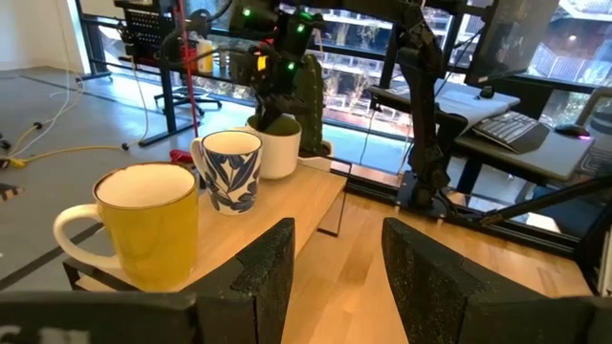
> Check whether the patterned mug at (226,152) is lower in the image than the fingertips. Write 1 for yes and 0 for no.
0.
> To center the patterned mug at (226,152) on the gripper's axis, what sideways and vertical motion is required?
The gripper should go 0.135 meters left and 0.071 meters down.
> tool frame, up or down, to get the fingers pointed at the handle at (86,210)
For pointing at the handle at (86,210), the required vertical shift in the gripper's frame is down.
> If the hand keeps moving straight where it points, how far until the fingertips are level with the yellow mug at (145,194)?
0.193 meters forward.
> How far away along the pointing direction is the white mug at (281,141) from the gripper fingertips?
That'd be 0.427 meters.
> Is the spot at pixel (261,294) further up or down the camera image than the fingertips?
In the camera image, the spot at pixel (261,294) appears further down.
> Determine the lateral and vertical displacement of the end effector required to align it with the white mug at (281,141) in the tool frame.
The alignment correction needed for the white mug at (281,141) in the end effector's frame is 0.059 meters left and 0.074 meters down.
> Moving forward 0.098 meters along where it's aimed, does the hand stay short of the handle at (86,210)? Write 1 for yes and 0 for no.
1
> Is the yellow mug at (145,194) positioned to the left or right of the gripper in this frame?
Left.
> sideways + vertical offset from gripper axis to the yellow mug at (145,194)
To line the gripper up with the yellow mug at (145,194) in its own frame, it should move 0.178 meters left and 0.071 meters down.
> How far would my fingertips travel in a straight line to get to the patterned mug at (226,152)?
Around 0.382 meters, I'd say.
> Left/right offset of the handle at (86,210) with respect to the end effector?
0.224 meters left or so.
